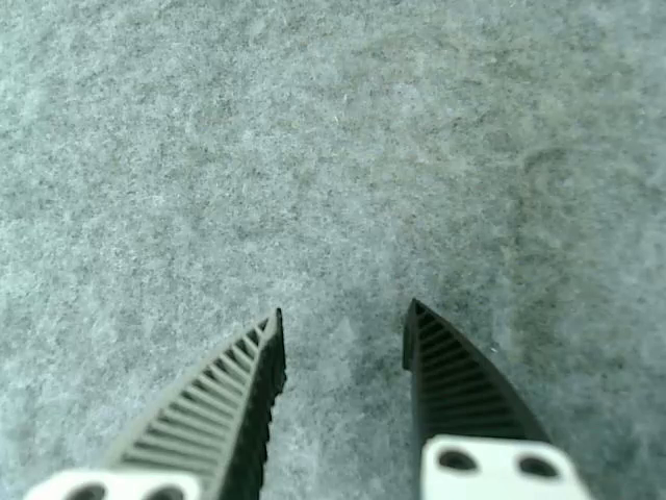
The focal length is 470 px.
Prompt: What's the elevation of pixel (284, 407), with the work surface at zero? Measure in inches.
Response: 0.0

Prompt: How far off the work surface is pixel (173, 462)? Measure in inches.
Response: 2.4

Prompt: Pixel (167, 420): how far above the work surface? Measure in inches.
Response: 2.1

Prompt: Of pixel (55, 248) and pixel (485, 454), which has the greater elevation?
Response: pixel (485, 454)

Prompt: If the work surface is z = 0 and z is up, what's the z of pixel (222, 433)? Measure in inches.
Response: 2.1

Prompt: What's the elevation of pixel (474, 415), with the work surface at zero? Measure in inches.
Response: 1.6

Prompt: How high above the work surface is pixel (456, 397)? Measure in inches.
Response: 1.4

